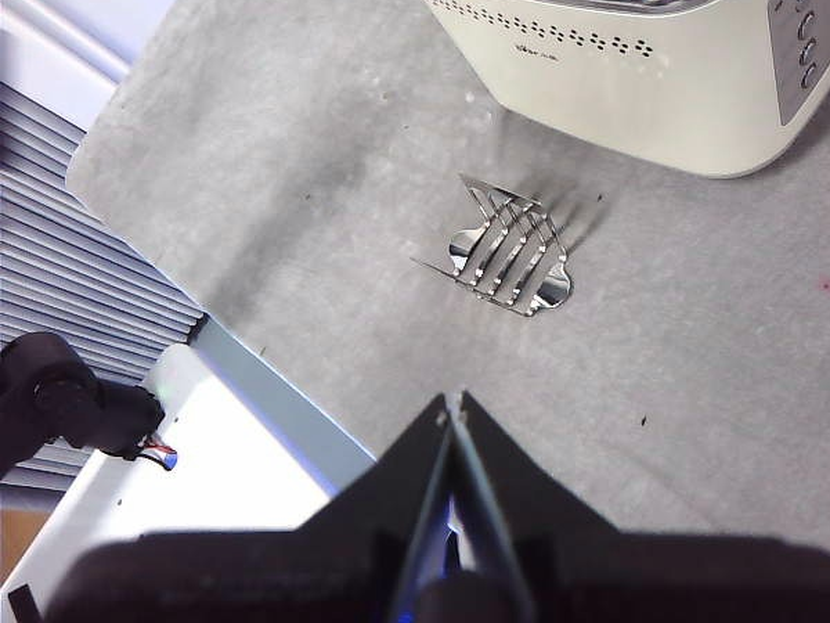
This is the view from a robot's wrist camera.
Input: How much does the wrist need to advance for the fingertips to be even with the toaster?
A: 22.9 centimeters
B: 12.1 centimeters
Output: A
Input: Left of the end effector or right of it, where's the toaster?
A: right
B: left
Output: A
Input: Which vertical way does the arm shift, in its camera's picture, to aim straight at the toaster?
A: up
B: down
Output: A
